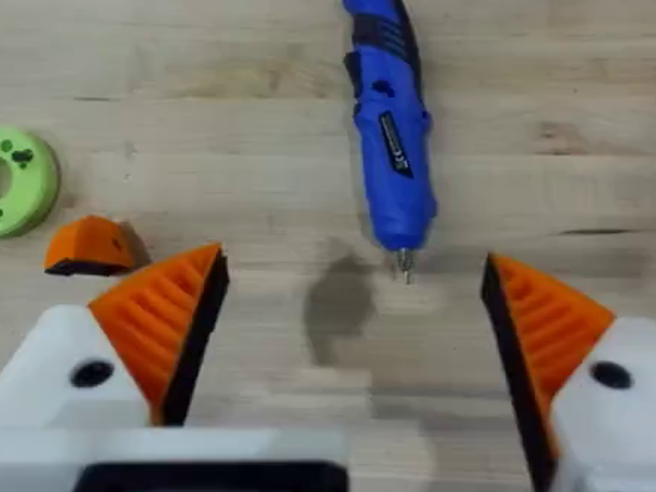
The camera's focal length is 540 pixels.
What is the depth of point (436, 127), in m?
0.424
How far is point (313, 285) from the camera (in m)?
0.413
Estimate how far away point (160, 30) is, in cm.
45.1
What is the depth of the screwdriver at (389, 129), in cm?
39.4
